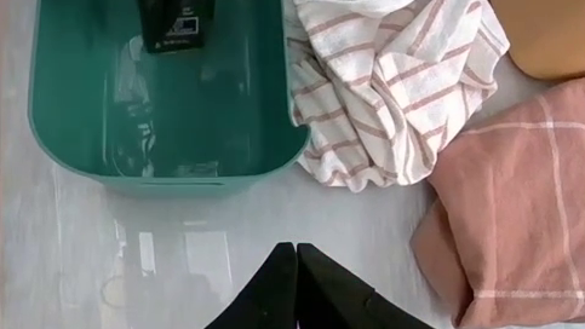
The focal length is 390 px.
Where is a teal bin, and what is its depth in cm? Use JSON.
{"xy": [166, 123], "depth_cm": 38.6}
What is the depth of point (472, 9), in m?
0.368
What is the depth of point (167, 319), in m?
0.346
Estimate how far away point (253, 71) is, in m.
0.407
